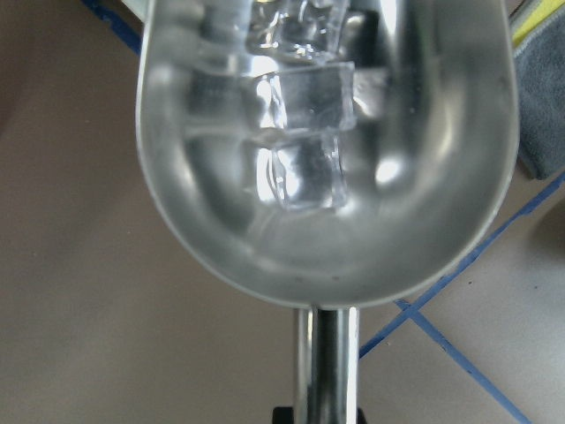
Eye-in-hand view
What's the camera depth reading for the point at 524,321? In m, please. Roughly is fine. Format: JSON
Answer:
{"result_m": 0.40}
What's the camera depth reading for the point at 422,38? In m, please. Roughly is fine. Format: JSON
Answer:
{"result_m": 0.11}
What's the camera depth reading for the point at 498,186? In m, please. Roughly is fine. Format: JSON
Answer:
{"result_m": 0.11}
